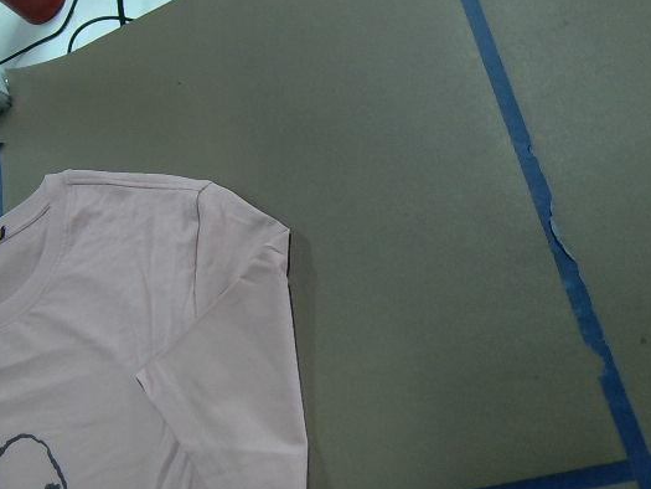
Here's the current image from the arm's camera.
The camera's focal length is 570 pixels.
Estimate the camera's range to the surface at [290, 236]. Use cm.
38

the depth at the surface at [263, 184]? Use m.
0.39

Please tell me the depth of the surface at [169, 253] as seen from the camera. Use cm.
41

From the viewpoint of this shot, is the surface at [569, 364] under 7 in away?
no

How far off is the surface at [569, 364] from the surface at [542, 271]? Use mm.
51

